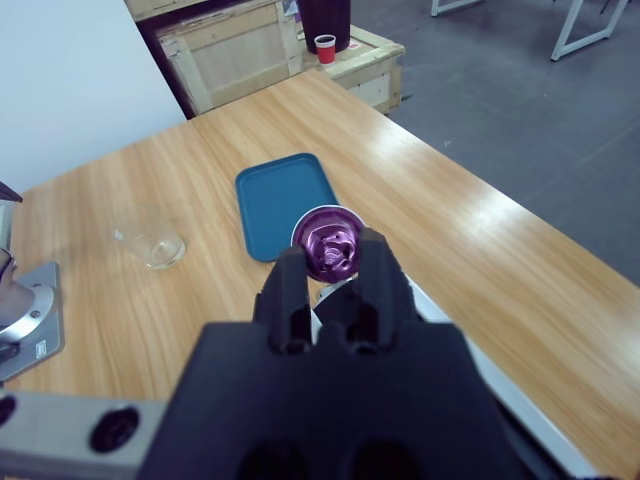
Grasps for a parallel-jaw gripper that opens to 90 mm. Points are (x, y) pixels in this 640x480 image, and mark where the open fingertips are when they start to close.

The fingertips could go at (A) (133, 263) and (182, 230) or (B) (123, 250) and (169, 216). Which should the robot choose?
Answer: B

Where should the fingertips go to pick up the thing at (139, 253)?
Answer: [[123, 252], [172, 217]]

